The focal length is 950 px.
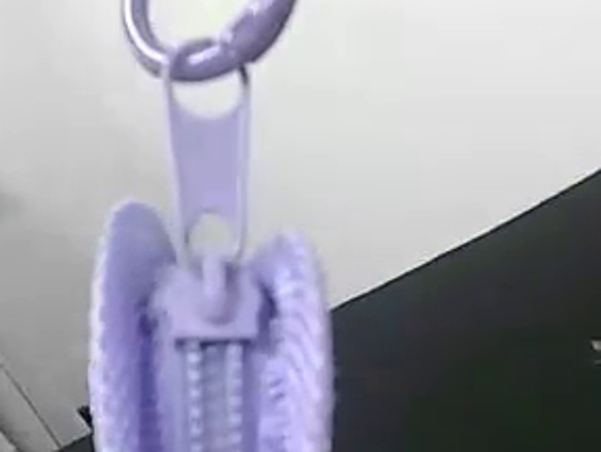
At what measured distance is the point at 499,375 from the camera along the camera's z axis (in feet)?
1.519

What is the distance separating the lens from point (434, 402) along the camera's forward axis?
45.5cm

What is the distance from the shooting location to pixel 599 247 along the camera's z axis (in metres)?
0.551

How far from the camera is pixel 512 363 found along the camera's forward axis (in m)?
0.469

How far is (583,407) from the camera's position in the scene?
430mm

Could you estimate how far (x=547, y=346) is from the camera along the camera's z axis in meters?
0.476

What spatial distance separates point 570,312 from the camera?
0.499 m

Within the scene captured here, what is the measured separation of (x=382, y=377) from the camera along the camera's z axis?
0.482 metres
